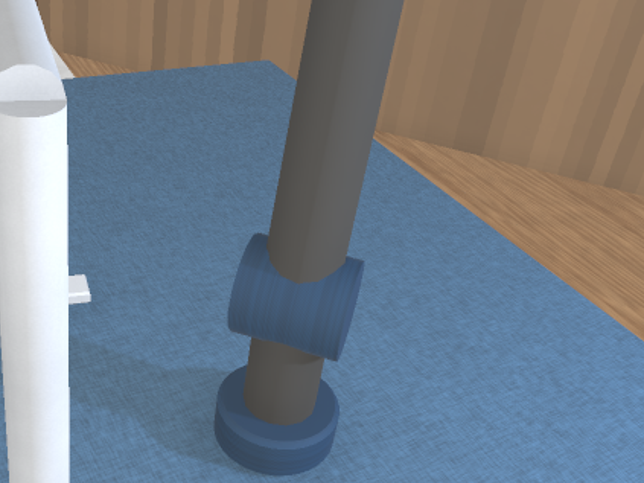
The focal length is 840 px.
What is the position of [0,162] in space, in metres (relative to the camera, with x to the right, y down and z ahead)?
(-0.087, -0.021, 0.222)

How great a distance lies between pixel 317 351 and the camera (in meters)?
0.55

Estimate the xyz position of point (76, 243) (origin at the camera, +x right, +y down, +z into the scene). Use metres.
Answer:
(-0.240, 0.001, 0.811)

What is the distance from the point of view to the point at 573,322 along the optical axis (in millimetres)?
833

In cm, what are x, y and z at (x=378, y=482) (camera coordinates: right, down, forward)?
(4.1, 17.7, 62.1)

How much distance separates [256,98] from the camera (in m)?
1.17

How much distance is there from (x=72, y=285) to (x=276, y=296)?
0.896ft

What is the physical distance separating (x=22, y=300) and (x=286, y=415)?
37.4 centimetres

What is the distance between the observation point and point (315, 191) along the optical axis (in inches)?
20.32

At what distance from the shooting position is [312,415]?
0.62 metres

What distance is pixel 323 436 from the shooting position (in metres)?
0.60

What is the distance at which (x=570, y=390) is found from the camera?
744mm

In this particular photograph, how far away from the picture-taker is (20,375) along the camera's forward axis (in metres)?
0.26

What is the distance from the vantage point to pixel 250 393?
1.981 feet
